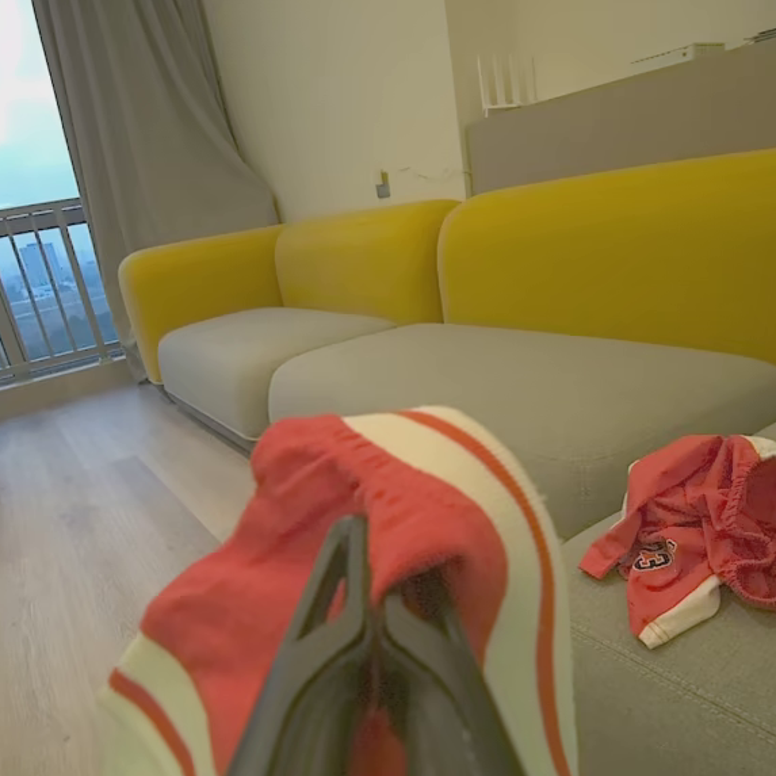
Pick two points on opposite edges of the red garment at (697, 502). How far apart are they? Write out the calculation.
Actual size ≈ 14.1 cm
Edge pixels: (684, 437), (718, 603)
Size in pixels = sqrt((718 - 684)^2 + (603 - 437)^2) = 169 px
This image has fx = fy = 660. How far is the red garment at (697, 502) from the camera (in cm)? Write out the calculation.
Distance = focal length * actual size / size in pixels = 660 * 14.1 / 169 = 55.1 cm
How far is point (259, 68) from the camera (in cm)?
310.4
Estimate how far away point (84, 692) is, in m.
1.15
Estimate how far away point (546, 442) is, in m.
0.95
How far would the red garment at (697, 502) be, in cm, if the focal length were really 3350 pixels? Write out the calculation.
Distance = focal length * actual size / size in pixels = 3350 * 14.1 / 169 = 279.5 cm
